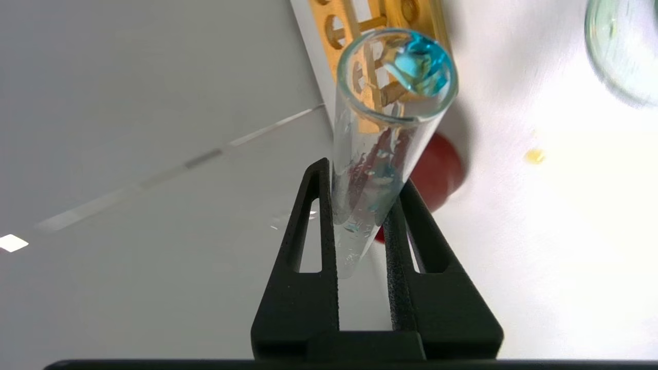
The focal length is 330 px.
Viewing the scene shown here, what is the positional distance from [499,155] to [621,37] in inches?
4.26

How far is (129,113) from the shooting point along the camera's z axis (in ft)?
1.133

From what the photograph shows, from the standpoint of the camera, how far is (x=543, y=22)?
7.72 inches

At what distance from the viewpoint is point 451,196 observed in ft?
1.080

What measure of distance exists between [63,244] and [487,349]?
1.342 ft

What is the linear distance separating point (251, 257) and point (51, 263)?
0.212m

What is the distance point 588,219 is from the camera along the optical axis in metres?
0.228

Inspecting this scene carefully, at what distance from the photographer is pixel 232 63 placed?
1.276 ft

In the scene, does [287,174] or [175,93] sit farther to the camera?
[287,174]

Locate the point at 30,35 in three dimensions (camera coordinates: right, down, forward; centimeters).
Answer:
(-26.6, -13.3, 29.6)

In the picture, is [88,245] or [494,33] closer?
[494,33]

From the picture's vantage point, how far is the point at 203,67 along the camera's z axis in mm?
374

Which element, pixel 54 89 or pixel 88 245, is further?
pixel 88 245

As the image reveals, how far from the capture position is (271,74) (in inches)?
16.35

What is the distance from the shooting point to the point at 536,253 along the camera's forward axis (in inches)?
10.86

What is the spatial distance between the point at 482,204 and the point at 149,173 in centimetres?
34.5

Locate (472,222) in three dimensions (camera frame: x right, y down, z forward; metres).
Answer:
(0.143, 0.039, 0.322)
